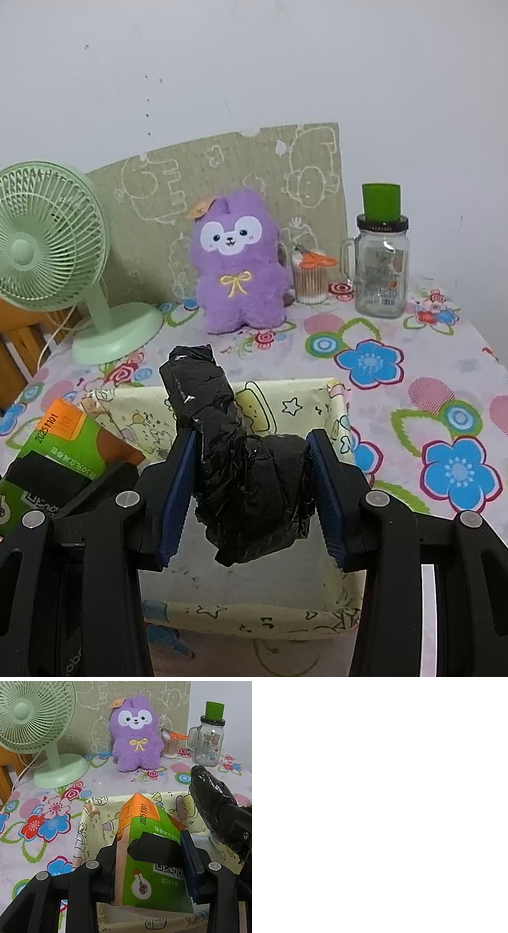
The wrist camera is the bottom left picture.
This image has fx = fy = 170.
Do you know how wide the purple plush toy at pixel [135, 737] is? Measure in cm.
Answer: 12.7 centimeters
The green desk fan at pixel [31, 715] to the pale yellow fabric basket at pixel [92, 817], how far? Measure in cm.
Answer: 23.6 centimeters
Depth check: which is nearer the camera, the green lid at pixel [214, 711] or the green desk fan at pixel [31, 715]?
Answer: the green desk fan
Which one is deeper in the image, the purple plush toy at pixel [135, 737] or the pale yellow fabric basket at pixel [92, 817]?
Answer: the purple plush toy
